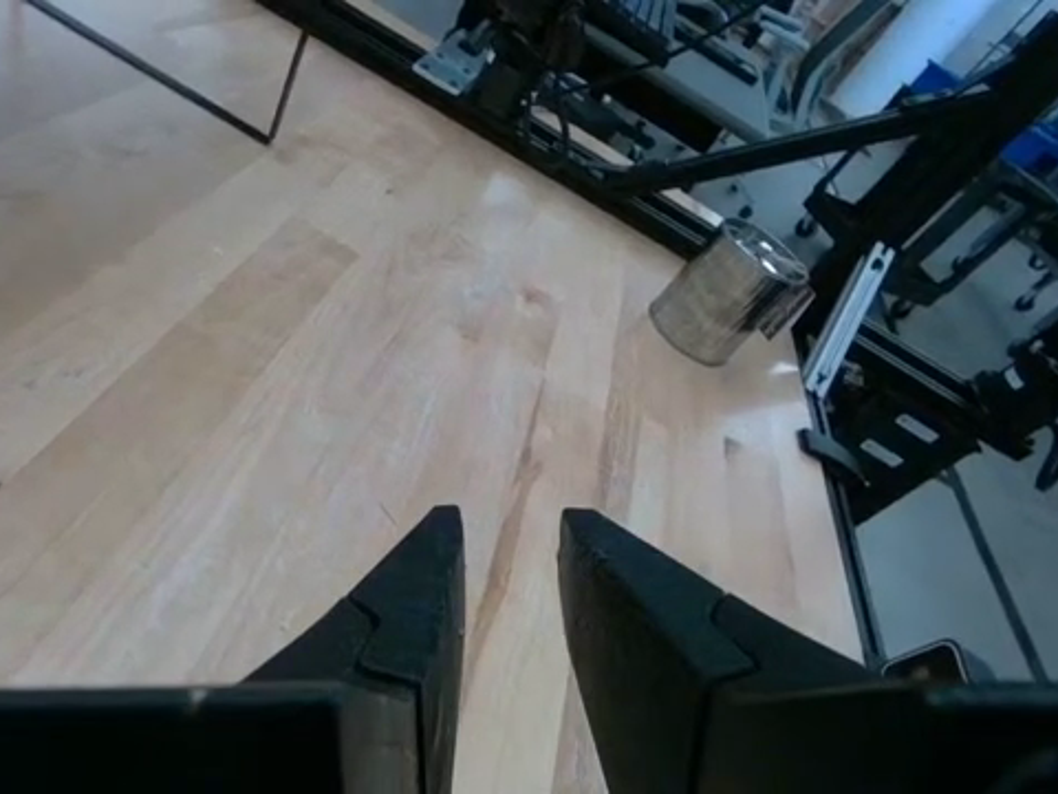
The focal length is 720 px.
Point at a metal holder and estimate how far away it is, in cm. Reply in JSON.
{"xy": [732, 292], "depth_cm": 53.2}
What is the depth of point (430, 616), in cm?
7.1
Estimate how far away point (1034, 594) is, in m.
2.113
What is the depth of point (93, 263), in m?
0.350
